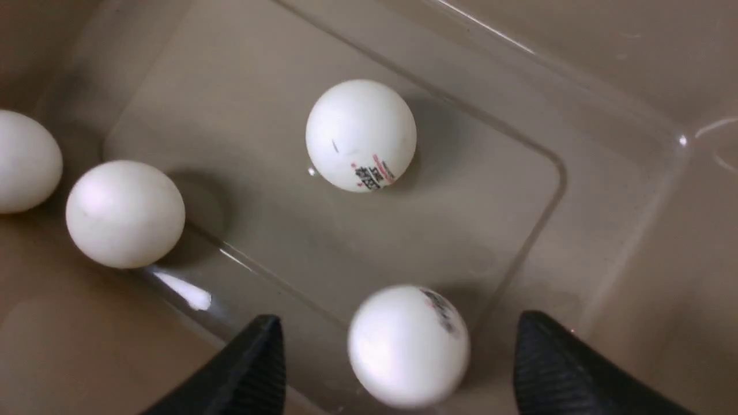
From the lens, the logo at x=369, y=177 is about 181 mm away.
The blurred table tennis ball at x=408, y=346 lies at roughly 155 mm from the camera.
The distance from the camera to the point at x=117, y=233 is 175 mm.
